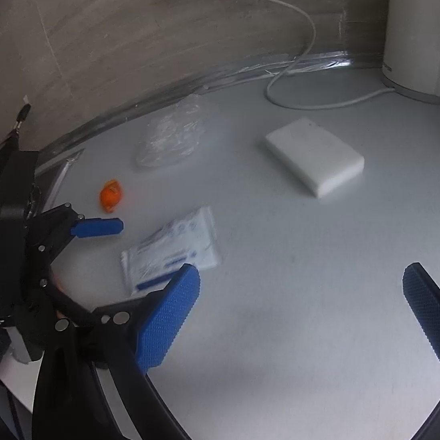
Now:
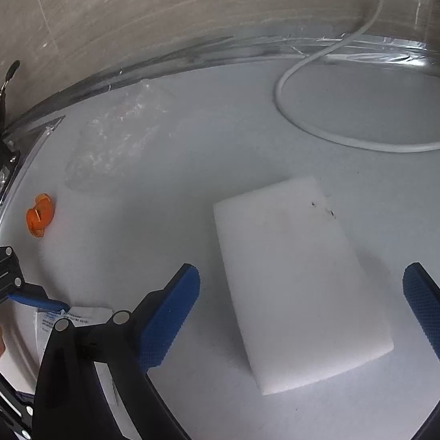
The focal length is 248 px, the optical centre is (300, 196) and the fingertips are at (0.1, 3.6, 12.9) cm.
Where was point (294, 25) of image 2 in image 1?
[264, 57]
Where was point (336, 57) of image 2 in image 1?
[293, 71]
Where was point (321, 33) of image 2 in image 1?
[282, 59]
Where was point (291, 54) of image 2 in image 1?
[266, 75]
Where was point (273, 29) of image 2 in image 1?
[251, 61]
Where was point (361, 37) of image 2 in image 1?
[307, 56]
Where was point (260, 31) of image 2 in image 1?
[243, 64]
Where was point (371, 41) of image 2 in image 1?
[312, 58]
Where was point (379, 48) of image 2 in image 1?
[318, 60]
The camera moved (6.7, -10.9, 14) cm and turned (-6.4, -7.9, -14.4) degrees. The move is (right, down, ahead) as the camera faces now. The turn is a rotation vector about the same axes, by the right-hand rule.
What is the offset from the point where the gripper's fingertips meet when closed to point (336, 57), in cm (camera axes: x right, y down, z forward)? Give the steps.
In image 1: (293, 71)
Lens distortion: large, but it mostly cancels out here
Without the rotation = (293, 71) rotated by (6.4, 7.9, 14.4) degrees = (365, 39)
Shift in x = 365 - 336 = 29 px
Pixels from centre = 365 - 300 = 65 px
Depth = (focal length × move right - pixels from centre × move ahead) / shift = (248 × 6.7 - 65 × 14) / 29 = (1661.6 - 910) / 29 = 751.6 / 29 = 25.9 cm
Right of the camera ≈ 4.3 cm
Down from the camera ≈ -16.6 cm
Offset = (right, down, depth) - fingertips = (4.3, -16.6, 25.9) - (0.1, 3.6, 12.9) = (4.2, -20.2, 13.0) cm
Between the fingers? no
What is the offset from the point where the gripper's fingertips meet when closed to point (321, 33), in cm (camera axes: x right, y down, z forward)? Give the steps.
In image 1: (282, 59)
Lens distortion: large, but it mostly cancels out here
Without the rotation = (282, 59) rotated by (6.4, 7.9, 14.4) degrees = (357, 23)
Shift in x = 357 - 321 = 36 px
Pixels from centre = 357 - 300 = 57 px
Depth = (focal length × move right - pixels from centre × move ahead) / shift = (248 × 6.7 - 57 × 14) / 36 = (1661.6 - 798) / 36 = 863.6 / 36 = 24.0 cm
Right of the camera ≈ 2.5 cm
Down from the camera ≈ -18.8 cm
Offset = (right, down, depth) - fingertips = (2.5, -18.8, 24.0) - (0.1, 3.6, 12.9) = (2.4, -22.4, 11.1) cm
Between the fingers? no
